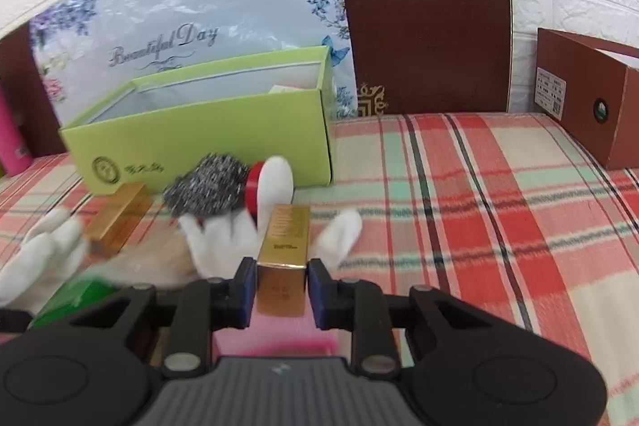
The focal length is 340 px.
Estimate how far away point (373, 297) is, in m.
0.087
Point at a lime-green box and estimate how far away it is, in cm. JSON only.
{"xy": [152, 129], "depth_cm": 27.6}
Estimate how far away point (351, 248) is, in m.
0.227
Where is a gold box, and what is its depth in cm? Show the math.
Location: (285, 247)
Endpoints: (258, 259), (306, 261)
Apparent size = sqrt((306 - 258)**2 + (261 - 259)**2) = 48 px
Real size ~ 1.9 cm
Depth = focal length * real size / apparent size = 340 * 1.9 / 48 = 13.5 cm
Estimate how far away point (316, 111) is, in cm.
24.2
